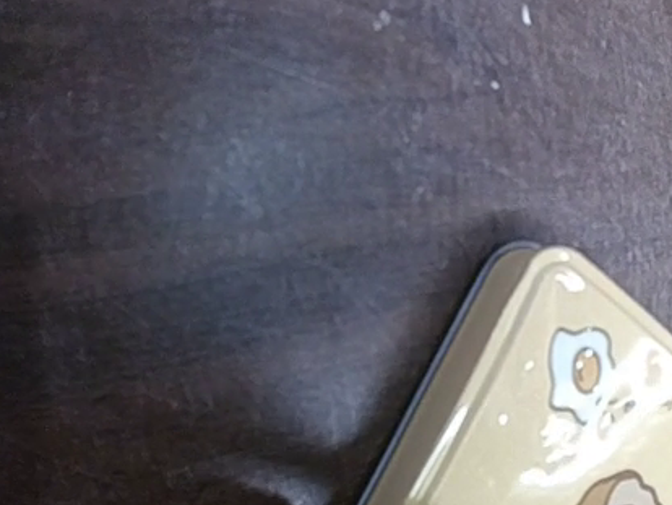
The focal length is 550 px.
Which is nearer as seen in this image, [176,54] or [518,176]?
[176,54]

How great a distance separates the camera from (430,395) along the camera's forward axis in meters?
0.10

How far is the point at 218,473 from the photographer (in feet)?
0.28

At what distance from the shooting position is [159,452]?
0.08m

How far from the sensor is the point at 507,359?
9.5cm

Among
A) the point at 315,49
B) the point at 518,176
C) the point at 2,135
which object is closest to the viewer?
the point at 2,135

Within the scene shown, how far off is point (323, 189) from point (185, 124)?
0.085 feet

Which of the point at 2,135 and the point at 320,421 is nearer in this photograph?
the point at 2,135

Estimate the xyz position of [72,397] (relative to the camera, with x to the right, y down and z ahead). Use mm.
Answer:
(-41, 22, 77)

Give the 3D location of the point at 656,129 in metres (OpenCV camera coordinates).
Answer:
(0.091, -0.036, 0.135)

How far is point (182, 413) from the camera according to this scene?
0.08m

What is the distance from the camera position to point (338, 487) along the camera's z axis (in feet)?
0.32

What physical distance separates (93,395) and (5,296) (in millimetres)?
20

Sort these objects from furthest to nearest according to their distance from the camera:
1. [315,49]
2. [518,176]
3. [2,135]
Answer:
[518,176]
[315,49]
[2,135]

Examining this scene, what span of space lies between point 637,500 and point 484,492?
0.05 meters

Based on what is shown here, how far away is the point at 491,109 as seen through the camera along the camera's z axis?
108mm

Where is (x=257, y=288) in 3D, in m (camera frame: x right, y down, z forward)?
(-0.013, 0.006, 0.089)

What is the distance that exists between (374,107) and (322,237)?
0.03m

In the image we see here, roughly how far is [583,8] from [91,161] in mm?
119

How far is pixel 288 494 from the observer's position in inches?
3.63

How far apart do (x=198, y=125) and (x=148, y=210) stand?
16 mm

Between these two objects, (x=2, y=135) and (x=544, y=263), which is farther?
(x=544, y=263)

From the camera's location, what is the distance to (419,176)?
0.10m
